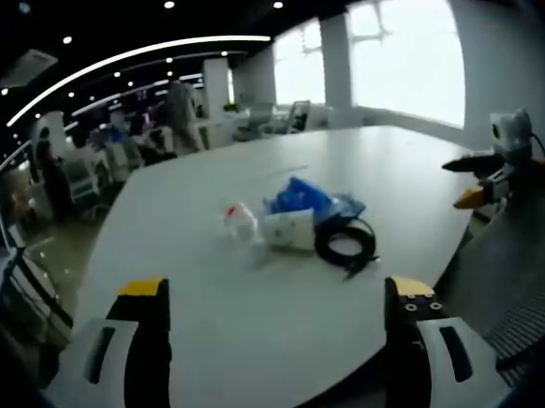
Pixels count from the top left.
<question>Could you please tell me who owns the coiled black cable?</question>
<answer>I'm afraid the photo can't show who owns the cable.</answer>
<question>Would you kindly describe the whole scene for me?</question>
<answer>A wide-angle view shows a large pale table with a small cluster of items on it, including something crumpled and blue, a whitish object and a coil of black cable. Gripper jaws with yellow tips reach in from the bottom, and another gripper is visible at the right. Behind the table is a busy indoor space with bright windows and ceiling lights.</answer>
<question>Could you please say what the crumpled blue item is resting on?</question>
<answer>The large pale table</answer>
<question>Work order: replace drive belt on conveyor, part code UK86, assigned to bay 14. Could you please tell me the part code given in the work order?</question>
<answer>The part code in the work order is UK86.</answer>
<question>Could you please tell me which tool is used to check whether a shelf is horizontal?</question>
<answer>A spirit level</answer>
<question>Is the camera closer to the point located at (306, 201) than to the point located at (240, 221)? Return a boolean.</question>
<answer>False</answer>
